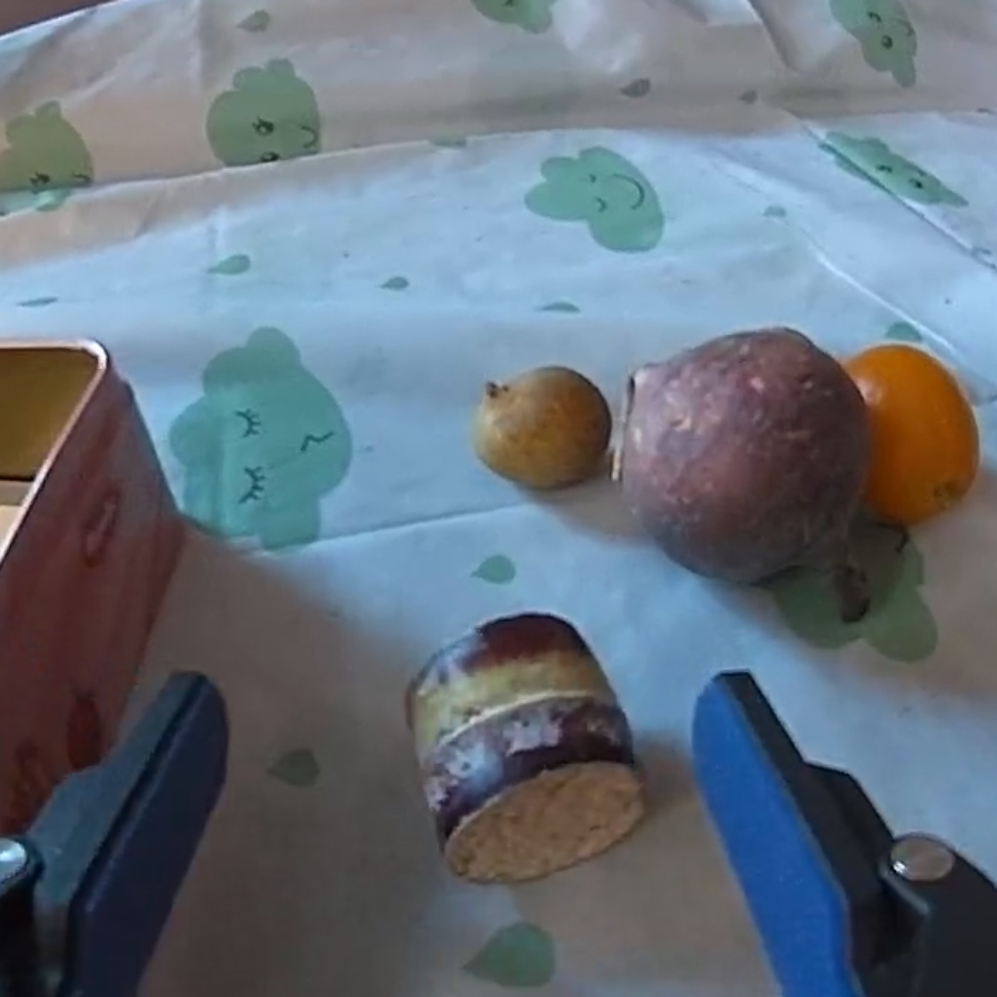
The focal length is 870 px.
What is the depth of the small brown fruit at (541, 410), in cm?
18.0
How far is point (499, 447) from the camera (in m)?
0.178
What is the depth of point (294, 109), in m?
0.306
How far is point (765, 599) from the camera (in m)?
0.161
